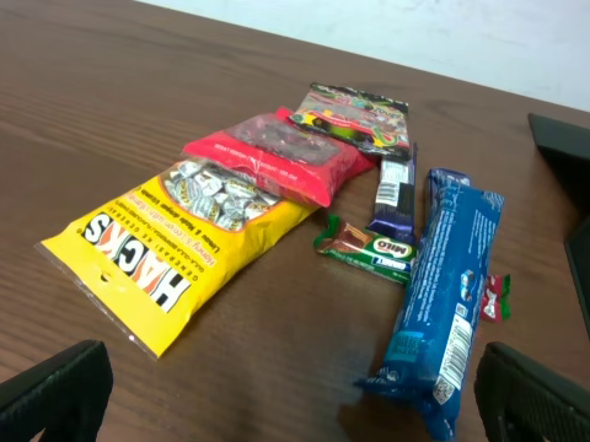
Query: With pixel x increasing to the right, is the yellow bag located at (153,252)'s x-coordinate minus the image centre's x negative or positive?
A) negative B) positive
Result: A)
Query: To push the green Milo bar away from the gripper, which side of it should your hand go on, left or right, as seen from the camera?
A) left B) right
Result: A)
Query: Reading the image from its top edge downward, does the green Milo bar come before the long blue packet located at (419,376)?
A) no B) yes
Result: B)
